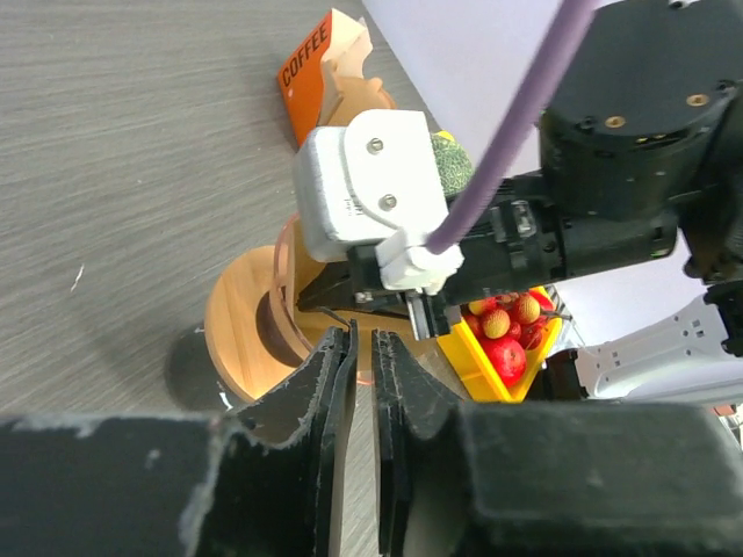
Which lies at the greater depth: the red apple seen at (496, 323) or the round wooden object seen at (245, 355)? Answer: red apple
